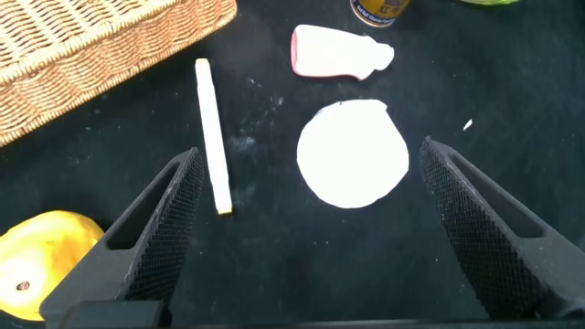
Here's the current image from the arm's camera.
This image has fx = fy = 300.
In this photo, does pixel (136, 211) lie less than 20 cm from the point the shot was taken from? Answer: Yes
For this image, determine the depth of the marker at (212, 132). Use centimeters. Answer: Somewhere near 27.1 cm.
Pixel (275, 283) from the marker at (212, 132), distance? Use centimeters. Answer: I get 14.6 cm.
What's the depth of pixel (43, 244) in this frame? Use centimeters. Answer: Close to 17.0 cm.
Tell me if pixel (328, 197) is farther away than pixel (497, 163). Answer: No
